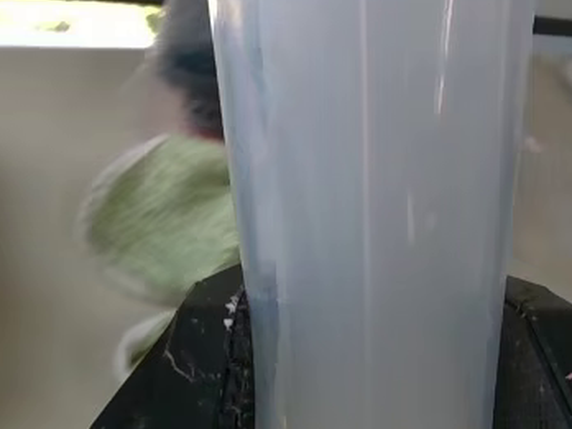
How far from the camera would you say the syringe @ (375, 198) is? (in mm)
About 71 mm.
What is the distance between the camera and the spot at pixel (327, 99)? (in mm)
Maybe 69 mm.
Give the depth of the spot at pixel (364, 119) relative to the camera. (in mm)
69 mm or so.
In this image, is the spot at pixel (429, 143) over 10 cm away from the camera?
no
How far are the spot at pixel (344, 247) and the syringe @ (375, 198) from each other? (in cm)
Straight line: 0.7 cm.
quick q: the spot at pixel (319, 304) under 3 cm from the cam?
no
